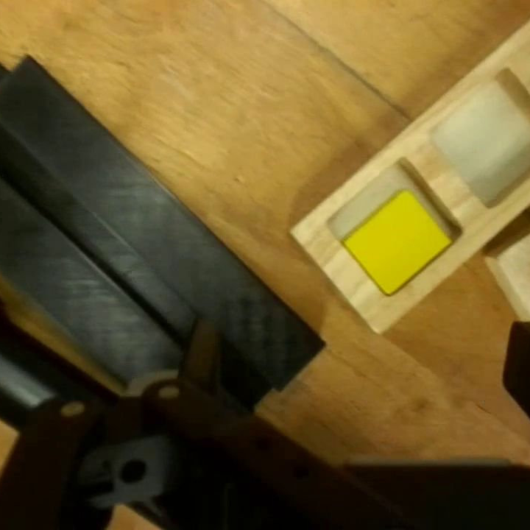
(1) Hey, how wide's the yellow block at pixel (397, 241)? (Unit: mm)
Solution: 32 millimetres
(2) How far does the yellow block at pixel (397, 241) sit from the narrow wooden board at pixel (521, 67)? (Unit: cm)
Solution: 8.0 centimetres
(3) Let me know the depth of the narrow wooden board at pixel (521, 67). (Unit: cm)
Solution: 20.3 centimetres
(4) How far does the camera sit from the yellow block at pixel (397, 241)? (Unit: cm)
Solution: 20.7 centimetres
